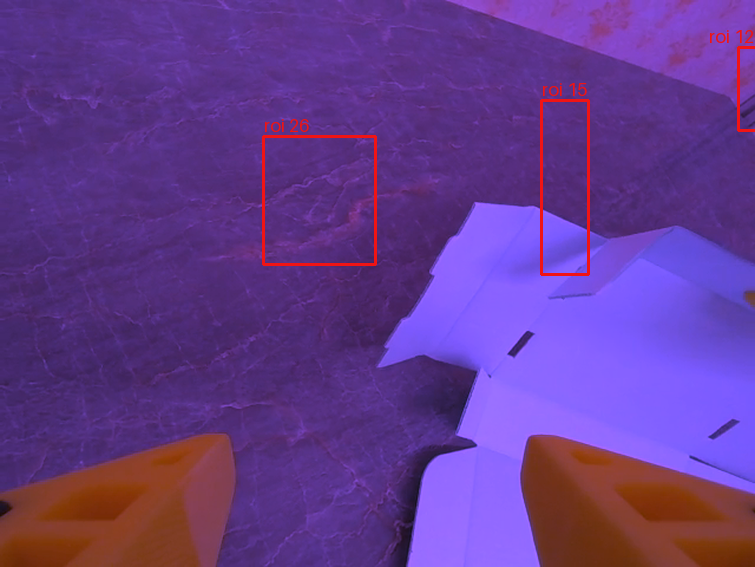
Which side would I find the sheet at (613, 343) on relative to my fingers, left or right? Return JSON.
{"value": "right"}
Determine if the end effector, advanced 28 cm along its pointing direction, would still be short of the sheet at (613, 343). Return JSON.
{"value": false}
